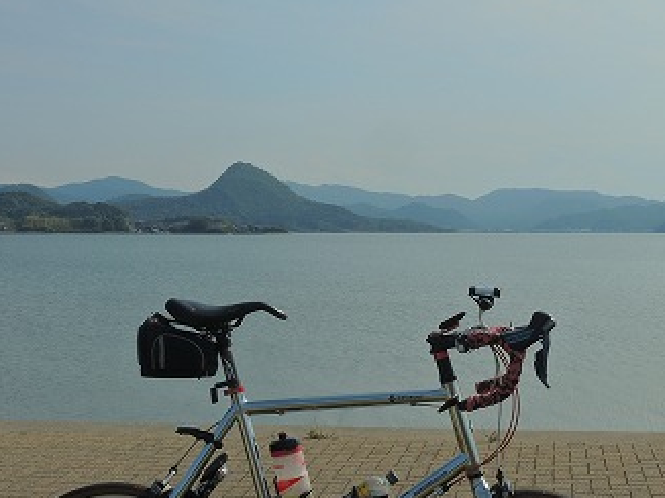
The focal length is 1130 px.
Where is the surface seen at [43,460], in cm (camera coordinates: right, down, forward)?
(-221, 164, 895)

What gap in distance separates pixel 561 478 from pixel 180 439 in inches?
145

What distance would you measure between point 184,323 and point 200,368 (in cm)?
16

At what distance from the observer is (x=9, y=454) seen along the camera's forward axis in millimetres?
9270

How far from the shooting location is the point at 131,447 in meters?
9.53

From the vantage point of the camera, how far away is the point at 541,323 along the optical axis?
11.7 feet

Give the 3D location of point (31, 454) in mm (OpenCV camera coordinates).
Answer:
(-2385, 1645, 9260)

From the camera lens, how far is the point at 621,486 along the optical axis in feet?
24.1

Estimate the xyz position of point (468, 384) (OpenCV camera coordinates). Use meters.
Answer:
(1.96, 1.97, 16.23)

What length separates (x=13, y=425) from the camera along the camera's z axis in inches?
426

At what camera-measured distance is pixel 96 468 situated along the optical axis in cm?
862

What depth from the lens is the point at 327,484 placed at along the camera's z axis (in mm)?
7751

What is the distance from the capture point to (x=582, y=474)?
7.80 meters

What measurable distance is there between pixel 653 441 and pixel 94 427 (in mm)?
5035

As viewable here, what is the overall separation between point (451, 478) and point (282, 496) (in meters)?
0.57

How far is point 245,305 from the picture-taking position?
152 inches

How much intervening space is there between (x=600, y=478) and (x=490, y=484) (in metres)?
4.19
